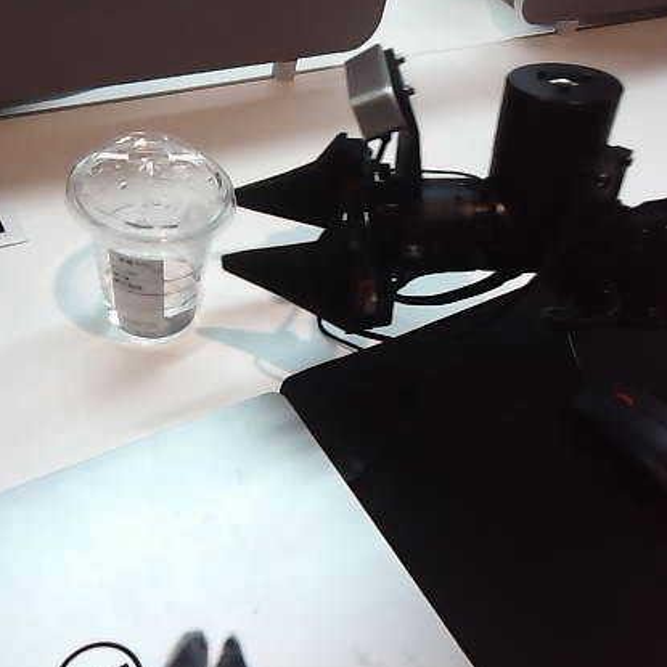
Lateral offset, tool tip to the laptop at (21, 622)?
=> That's 11.5 centimetres left.
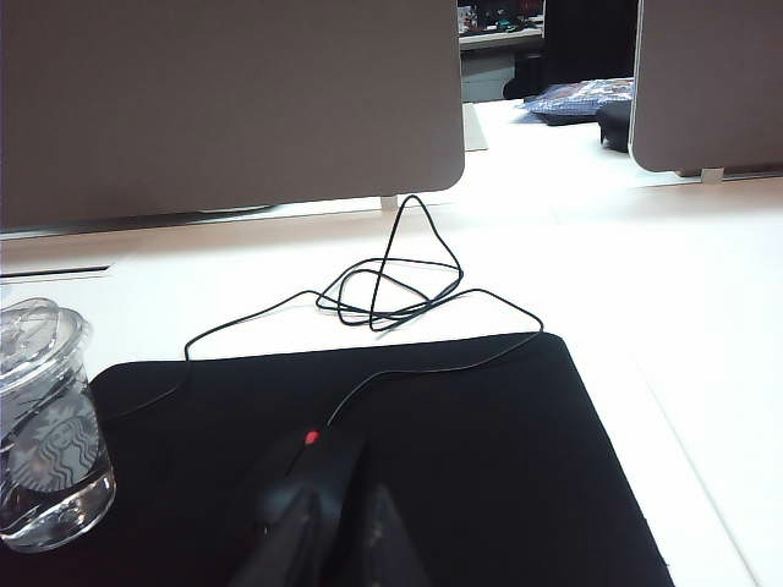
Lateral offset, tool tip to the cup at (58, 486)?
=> That's 16.4 centimetres left.
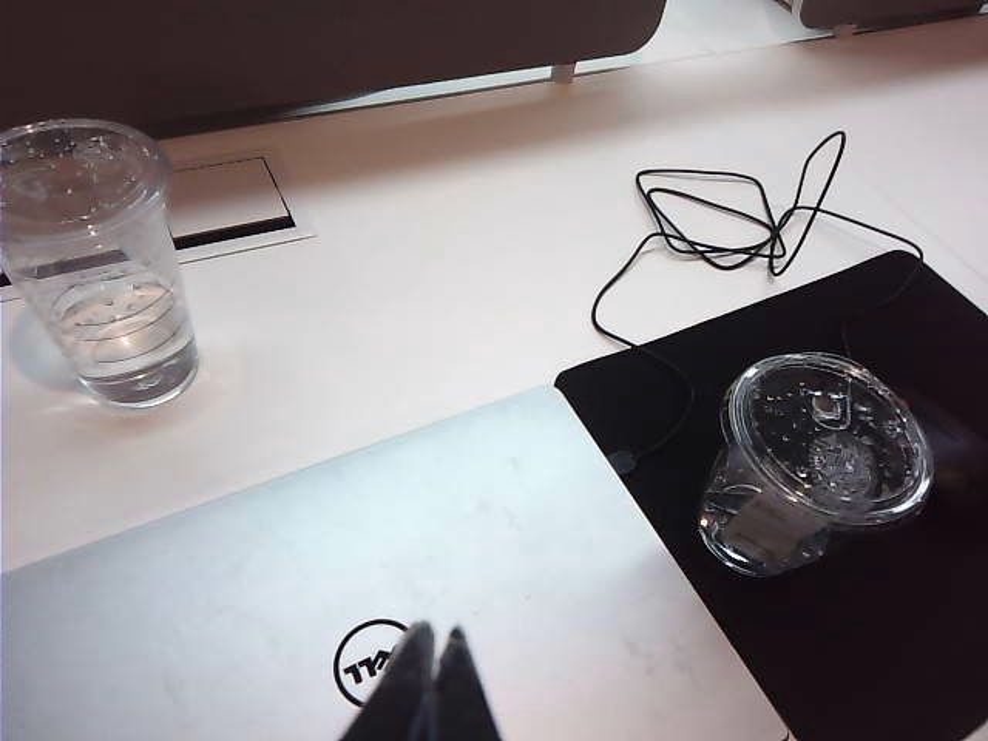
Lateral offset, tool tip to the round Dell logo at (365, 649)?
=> That's 6.0 centimetres left.
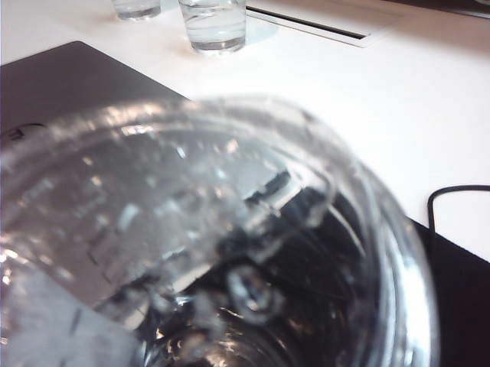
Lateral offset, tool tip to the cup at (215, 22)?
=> That's 3.3 centimetres left.
